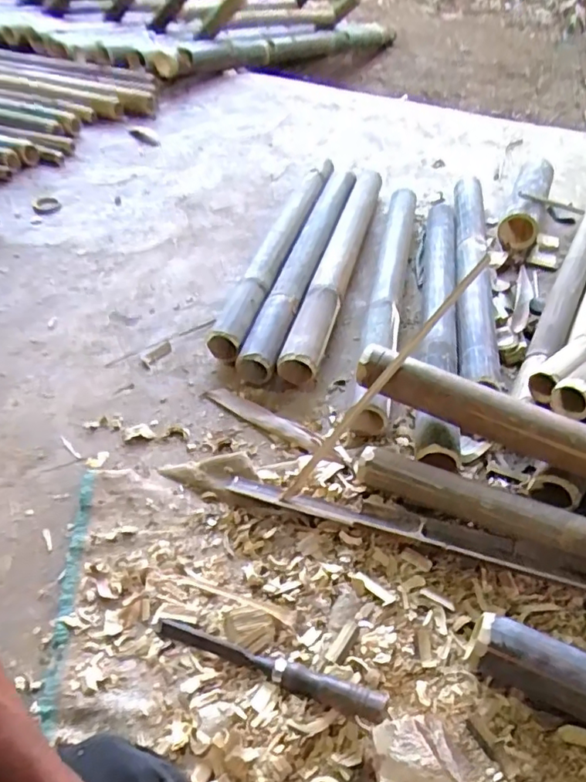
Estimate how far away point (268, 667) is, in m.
0.526
